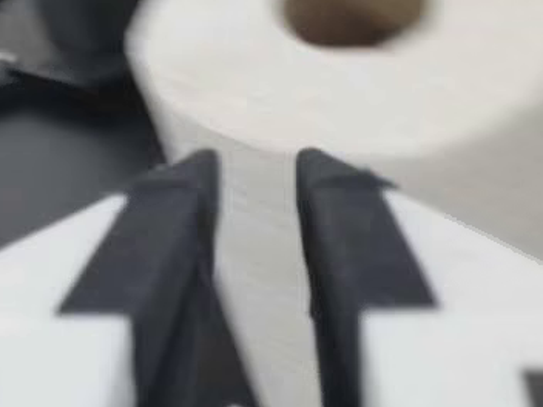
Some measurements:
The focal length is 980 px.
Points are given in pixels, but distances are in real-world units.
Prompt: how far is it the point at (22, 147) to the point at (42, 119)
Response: approx. 3 cm

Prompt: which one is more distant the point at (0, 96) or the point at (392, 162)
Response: the point at (0, 96)

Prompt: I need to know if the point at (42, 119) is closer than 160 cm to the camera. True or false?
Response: true

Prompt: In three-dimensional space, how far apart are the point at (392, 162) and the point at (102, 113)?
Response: approx. 53 cm

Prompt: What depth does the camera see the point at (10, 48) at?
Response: approx. 81 cm

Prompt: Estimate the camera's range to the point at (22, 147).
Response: approx. 72 cm

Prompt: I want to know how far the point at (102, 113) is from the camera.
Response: approx. 74 cm

